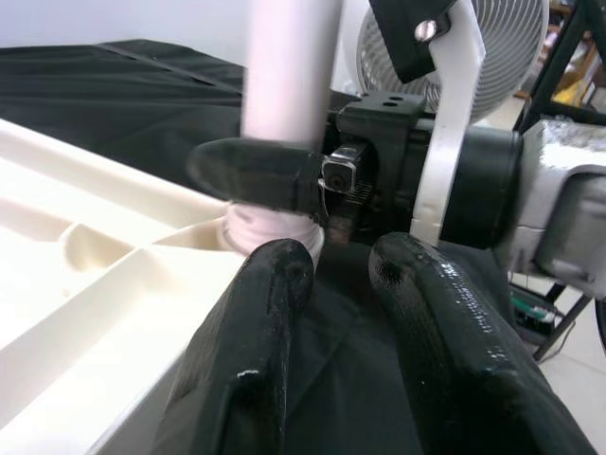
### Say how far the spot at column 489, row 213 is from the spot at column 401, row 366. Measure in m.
0.073 m

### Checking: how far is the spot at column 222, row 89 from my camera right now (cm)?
47.6 cm

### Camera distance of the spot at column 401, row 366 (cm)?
7.5 cm

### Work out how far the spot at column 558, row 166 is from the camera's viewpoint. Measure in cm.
11.2 cm

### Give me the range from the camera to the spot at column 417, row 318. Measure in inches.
2.7 in

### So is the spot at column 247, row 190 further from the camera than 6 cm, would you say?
yep

